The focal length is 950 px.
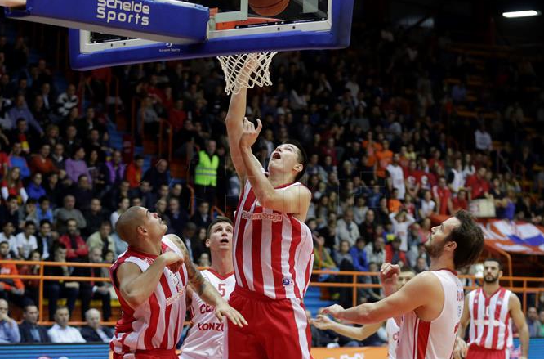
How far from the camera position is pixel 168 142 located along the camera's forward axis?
14.5 metres

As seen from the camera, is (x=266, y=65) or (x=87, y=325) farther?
(x=87, y=325)

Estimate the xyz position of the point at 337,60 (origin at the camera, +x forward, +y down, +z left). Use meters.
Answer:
(20.46, -2.57, -1.42)

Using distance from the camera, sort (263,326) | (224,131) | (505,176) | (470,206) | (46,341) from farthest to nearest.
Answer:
(505,176)
(470,206)
(224,131)
(46,341)
(263,326)

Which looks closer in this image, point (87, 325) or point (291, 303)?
point (291, 303)

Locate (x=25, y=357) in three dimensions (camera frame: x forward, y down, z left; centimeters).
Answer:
(1021, 193, 266)

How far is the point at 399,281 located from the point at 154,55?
422cm

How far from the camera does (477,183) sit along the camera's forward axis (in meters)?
18.4

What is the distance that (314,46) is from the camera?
18.8 ft

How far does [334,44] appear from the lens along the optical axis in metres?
5.65

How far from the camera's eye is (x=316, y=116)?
1703cm

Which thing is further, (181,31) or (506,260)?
(506,260)

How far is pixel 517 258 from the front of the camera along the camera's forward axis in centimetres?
1941

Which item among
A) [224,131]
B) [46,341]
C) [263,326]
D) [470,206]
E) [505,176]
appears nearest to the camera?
[263,326]

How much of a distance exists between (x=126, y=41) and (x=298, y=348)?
2.39 m

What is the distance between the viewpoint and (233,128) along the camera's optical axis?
570cm

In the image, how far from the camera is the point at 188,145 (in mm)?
13608

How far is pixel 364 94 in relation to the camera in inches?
790

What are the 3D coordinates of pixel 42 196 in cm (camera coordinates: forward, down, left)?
(1259, 23, 305)

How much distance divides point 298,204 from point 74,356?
5.74 meters

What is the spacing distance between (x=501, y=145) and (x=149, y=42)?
1759cm

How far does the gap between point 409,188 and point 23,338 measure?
7.72 metres

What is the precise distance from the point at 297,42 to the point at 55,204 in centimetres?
757
